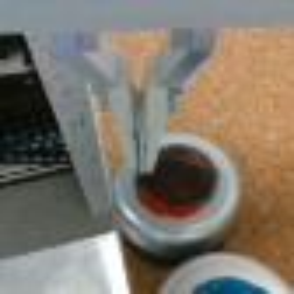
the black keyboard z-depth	172.6 centimetres.
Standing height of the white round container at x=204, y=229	4.0 centimetres.
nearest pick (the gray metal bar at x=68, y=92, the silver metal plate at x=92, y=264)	The silver metal plate.
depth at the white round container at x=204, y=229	17.6 centimetres.
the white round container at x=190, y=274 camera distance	16.1 centimetres.
